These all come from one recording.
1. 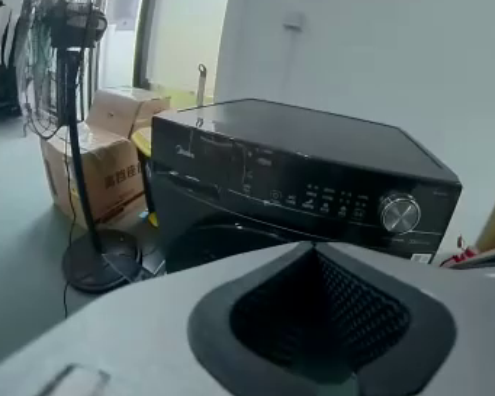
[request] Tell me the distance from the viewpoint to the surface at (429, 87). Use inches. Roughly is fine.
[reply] Roughly 27 in
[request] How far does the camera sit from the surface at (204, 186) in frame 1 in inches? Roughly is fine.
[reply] Roughly 17 in
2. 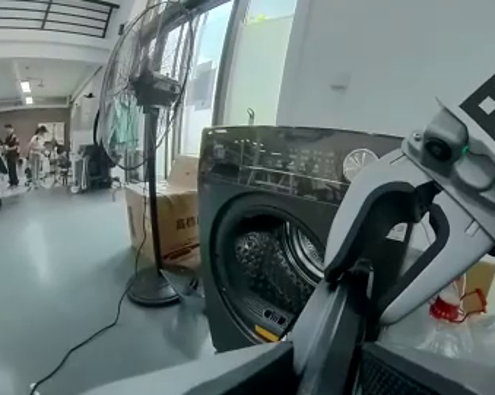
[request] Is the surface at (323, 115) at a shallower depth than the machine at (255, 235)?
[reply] No
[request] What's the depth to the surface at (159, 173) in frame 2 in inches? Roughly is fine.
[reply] Roughly 119 in
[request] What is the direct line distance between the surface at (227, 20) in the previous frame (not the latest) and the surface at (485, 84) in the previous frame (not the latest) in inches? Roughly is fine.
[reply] Roughly 53 in
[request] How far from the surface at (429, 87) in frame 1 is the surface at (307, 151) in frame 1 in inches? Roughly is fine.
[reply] Roughly 35 in
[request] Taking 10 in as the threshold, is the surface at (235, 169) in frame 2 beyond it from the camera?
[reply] Yes
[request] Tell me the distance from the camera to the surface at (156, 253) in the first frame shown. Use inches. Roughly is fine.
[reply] Roughly 47 in
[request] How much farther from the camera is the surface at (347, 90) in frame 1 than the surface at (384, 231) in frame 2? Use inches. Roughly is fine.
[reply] 26 in
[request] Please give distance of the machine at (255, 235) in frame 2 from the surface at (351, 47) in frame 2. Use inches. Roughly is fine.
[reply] Roughly 44 in
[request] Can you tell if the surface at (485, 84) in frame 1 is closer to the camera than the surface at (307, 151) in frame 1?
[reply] No
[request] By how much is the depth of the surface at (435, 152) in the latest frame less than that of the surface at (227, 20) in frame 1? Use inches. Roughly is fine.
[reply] 31 in
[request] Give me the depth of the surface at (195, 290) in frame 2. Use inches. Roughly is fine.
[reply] Roughly 46 in
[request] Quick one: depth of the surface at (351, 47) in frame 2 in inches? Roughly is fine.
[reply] Roughly 40 in
